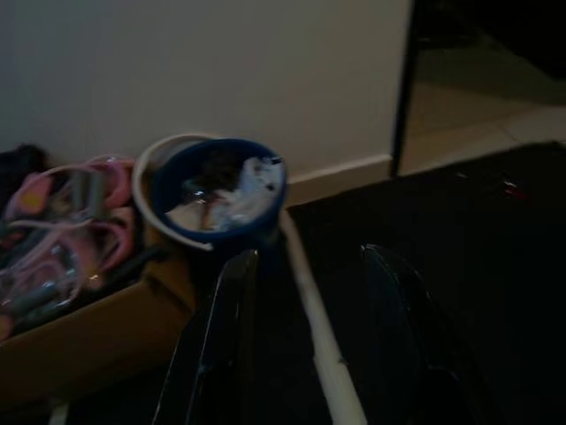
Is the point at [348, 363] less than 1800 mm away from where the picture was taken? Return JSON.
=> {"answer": true}
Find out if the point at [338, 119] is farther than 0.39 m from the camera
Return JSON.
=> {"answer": true}
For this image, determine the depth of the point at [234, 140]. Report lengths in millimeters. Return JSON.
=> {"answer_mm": 838}
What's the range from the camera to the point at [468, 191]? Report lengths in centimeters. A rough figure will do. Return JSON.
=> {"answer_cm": 102}
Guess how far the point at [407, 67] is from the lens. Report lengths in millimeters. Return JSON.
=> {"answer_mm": 862}
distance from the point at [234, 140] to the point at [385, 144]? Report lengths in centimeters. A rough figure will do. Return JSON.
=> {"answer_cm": 44}
